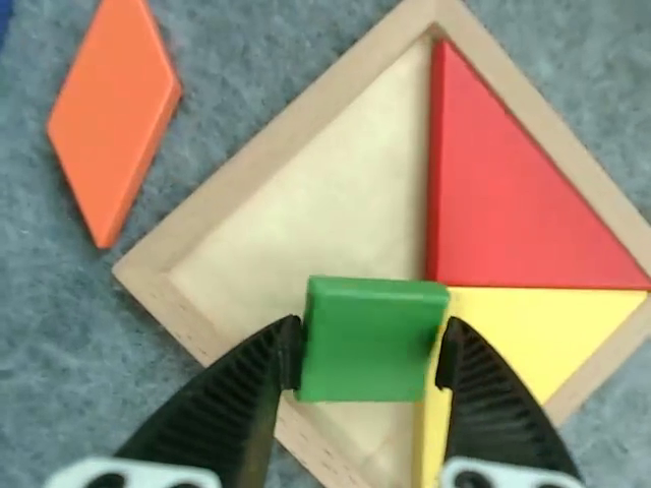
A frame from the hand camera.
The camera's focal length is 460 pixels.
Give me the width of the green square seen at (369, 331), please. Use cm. 3.2 centimeters.
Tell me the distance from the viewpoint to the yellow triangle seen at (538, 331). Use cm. 13.5 centimeters.
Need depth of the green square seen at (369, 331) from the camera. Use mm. 114 millimeters.
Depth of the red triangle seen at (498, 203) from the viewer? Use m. 0.131 meters.
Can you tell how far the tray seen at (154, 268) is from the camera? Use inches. 4.7 inches.
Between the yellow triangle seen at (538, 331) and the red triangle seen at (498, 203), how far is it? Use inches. 1.6 inches.
